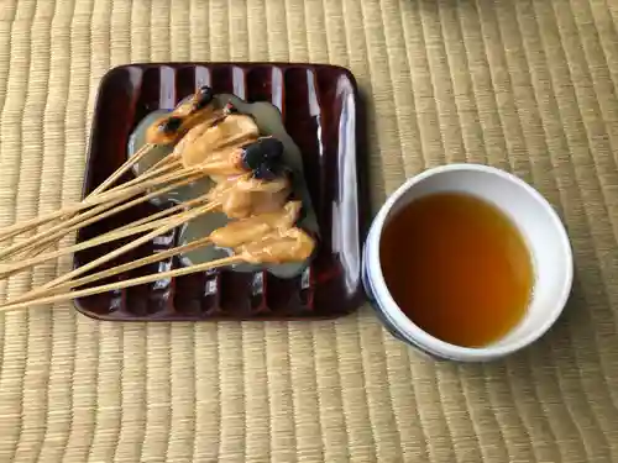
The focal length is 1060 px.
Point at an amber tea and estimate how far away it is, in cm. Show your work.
Pixel: (457, 268)
Edges: (401, 210), (513, 326)
Size in pixels = √((513 − 401)² + (326 − 210)²) = 161 px
True size ≈ 7.1 cm
Depth = focal length × true size / size in pixels = 1060 × 7.1 / 161 = 46.7 cm
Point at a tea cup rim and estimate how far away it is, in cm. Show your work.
Pixel: (420, 333)
Edges: (368, 264), (571, 282)
Size in pixels = √((571 − 368)² + (282 − 264)²) = 204 px
True size ≈ 8.2 cm
Depth = focal length × true size / size in pixels = 1060 × 8.2 / 204 = 42.6 cm
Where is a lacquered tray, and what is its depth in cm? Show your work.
Pixel: (326, 177)
Edges: (77, 266), (361, 132)
Size in pixels = √((361 − 77)² + (266 − 132)²) = 314 px
True size ≈ 14.7 cm
Depth = focal length × true size / size in pixels = 1060 × 14.7 / 314 = 49.6 cm
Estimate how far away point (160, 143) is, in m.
0.489
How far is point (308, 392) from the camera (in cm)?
47.1
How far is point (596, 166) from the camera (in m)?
0.516
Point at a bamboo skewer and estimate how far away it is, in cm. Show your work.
Pixel: (99, 216)
Edges: (0, 256), (195, 177)
Size in pixels = √((195 − 0)² + (256 − 177)²) = 210 px
True size ≈ 9.4 cm
Depth = focal length × true size / size in pixels = 1060 × 9.4 / 210 = 47.4 cm
